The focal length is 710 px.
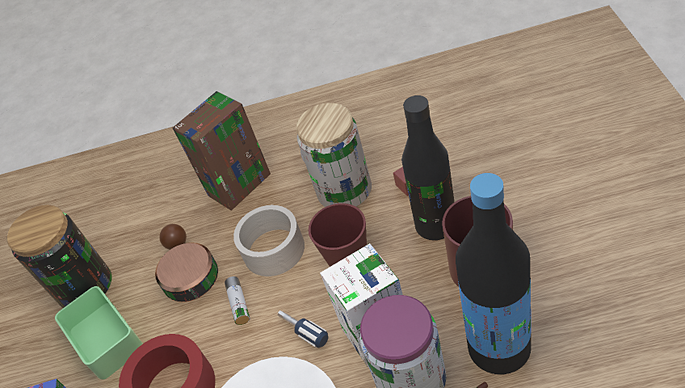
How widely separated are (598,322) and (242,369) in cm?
44.4

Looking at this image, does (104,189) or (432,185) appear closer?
(432,185)

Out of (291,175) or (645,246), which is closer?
(645,246)

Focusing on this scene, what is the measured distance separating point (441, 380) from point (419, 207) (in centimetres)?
23.4

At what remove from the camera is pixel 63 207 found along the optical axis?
1199mm

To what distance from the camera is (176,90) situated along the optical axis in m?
2.630

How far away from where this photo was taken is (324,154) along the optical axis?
3.192 feet

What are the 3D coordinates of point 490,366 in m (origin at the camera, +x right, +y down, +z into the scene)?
(0.175, 0.203, 0.841)

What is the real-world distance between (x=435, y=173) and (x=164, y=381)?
447 millimetres

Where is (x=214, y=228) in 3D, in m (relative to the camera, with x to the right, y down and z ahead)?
(-0.197, 0.053, 1.098)

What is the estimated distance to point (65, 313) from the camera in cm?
100.2

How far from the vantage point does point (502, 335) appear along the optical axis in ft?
2.562

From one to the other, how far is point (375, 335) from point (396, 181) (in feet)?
1.130

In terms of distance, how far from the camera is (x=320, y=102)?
124.2 cm

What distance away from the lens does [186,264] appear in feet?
3.332

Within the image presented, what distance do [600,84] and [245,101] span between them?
1574 mm

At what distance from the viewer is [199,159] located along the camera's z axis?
104.9 cm

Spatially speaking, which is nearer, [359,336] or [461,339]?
[359,336]

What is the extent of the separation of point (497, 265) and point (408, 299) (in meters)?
0.130

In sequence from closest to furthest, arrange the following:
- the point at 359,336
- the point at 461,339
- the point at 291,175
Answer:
the point at 359,336 < the point at 461,339 < the point at 291,175

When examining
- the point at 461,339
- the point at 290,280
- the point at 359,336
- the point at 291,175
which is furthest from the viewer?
the point at 291,175

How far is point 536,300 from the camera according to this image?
90.5 centimetres

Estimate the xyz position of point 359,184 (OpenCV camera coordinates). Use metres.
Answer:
(0.025, -0.014, 1.038)
